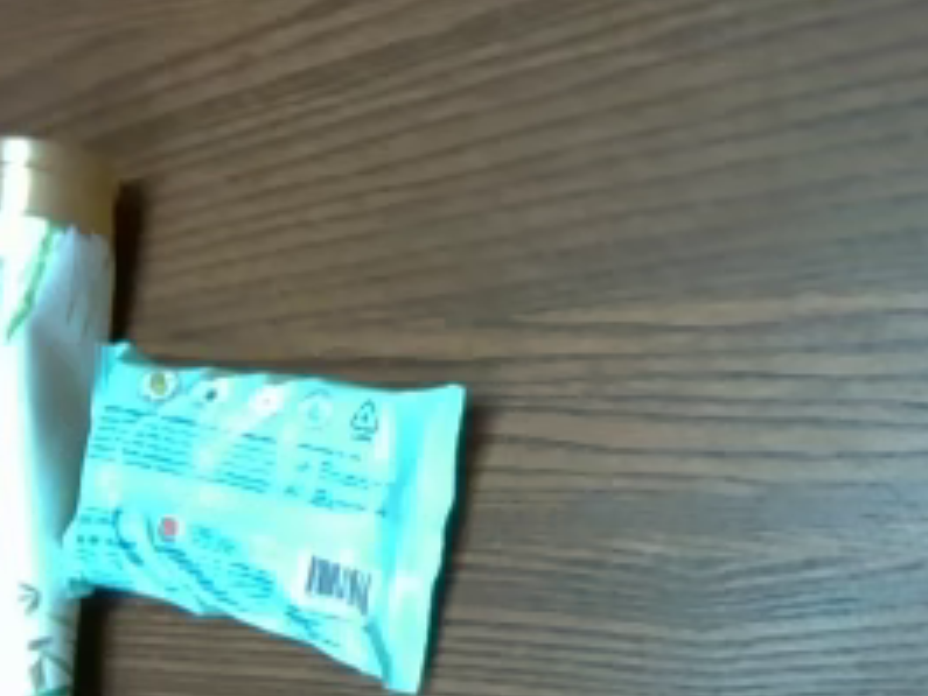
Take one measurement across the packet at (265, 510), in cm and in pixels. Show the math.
True size ~ 11.2 cm
Edges: (82, 479), (441, 541)
Size in the image = sqrt((441 - 82)**2 + (541 - 479)**2) = 364 px
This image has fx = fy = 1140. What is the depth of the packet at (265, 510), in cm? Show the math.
Depth = focal length * true size / size in the image = 1140 * 11.2 / 364 = 35.1 cm
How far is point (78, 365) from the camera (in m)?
0.356
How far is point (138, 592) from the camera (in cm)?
37.0
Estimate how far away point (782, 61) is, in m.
0.331
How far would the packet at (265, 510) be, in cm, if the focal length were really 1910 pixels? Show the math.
Depth = focal length * true size / size in the image = 1910 * 11.2 / 364 = 58.8 cm
